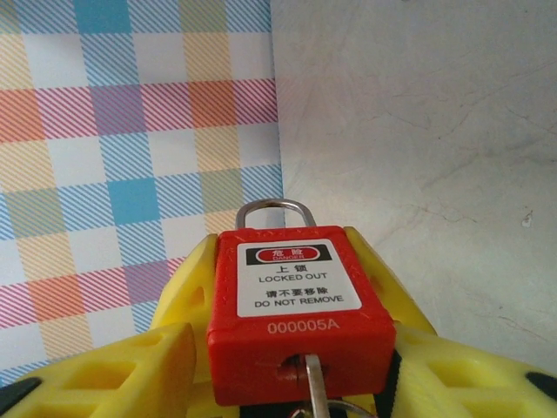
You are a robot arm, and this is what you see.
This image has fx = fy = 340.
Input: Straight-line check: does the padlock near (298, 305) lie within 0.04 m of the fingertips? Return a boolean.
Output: True
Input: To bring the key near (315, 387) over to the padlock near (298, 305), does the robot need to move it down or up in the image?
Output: Up
